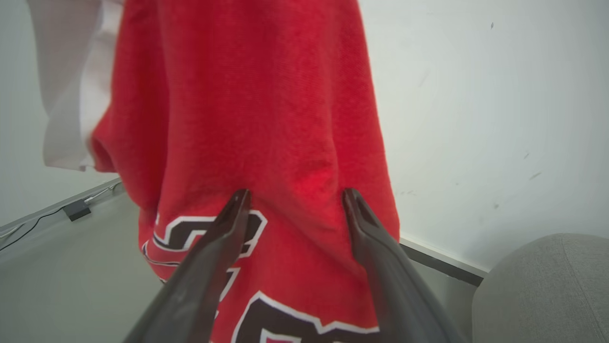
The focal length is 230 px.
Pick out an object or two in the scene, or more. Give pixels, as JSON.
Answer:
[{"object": "red fabric", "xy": [267, 119]}]

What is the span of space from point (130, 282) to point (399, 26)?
85.0cm

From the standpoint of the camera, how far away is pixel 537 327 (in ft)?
1.012

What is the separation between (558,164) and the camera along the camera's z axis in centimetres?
40.5

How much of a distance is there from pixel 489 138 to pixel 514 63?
13.5 cm

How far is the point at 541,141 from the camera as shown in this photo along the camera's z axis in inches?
16.03

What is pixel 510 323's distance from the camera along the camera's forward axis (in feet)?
1.207

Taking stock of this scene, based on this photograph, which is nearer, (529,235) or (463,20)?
(463,20)

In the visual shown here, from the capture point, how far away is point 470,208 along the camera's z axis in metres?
0.524

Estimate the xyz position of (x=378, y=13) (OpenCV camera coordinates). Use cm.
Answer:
(14.6, -35.6, 45.8)

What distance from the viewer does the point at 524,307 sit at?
1.159 ft

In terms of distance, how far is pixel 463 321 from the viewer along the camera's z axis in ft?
1.710

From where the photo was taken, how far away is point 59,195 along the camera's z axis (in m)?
0.550

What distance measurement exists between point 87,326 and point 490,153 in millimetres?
944

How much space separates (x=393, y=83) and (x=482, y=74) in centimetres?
16.1

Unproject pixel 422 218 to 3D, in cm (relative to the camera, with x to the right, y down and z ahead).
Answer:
(30.2, 7.6, 59.7)

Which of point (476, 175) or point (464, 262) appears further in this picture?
point (464, 262)

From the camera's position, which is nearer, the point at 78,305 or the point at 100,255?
the point at 78,305
